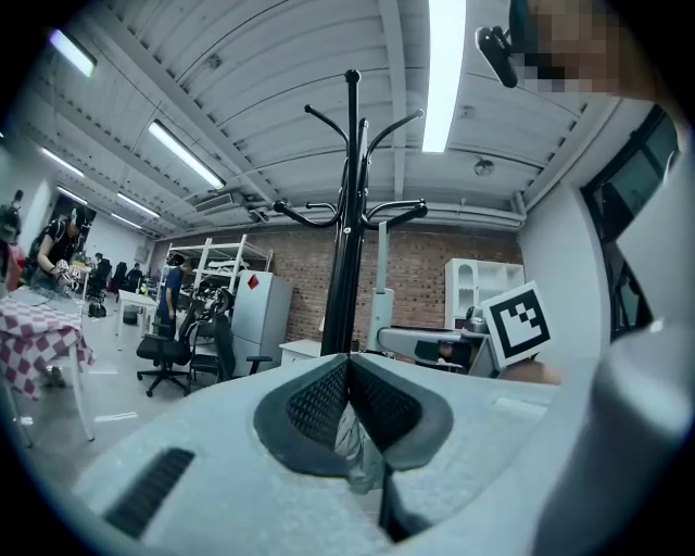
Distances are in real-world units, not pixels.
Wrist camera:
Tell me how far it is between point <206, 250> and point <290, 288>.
roughly 1.71 meters

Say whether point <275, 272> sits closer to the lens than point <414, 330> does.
no

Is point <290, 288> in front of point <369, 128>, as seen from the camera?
no

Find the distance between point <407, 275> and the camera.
roughly 2.09 meters

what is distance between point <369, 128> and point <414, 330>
roughly 1.87 meters

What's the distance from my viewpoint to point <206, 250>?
roughly 2.29 meters

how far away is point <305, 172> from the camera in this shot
roughly 1.99 meters

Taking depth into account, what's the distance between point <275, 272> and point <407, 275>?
roughly 2.05 meters

